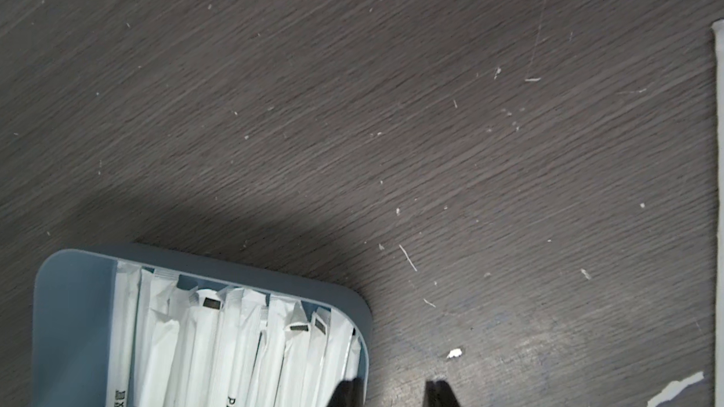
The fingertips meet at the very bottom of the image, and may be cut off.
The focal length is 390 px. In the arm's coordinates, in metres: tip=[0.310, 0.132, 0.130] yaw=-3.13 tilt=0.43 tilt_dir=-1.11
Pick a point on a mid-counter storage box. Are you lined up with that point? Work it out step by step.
Mid-counter storage box: at (74, 283)
Going straight down, the gripper lands at: (450, 256)
Error right in the image ≈ -0.204 m
Error up in the image ≈ -0.018 m
Image right, in the arm's axes = (cos(yaw), sin(yaw)) = (cos(-3.13), sin(-3.13)) = (-1.000, -0.012)
Image up, in the arm's axes = (-sin(yaw), cos(yaw)) = (0.012, -1.000)
Move = error right × image right + error up × image up = -0.204 × (-1.000, -0.012) + (-0.018) × (0.012, -1.000) = (0.204, 0.020) m
New position = tip + move = (0.310, 0.132) + (0.204, 0.020) = (0.514, 0.152) m
Length of the move = √(0.204² + 0.020²) = 0.205 m
Lined up (within 0.02 m)? 0.205 ≥ 0.02, so no
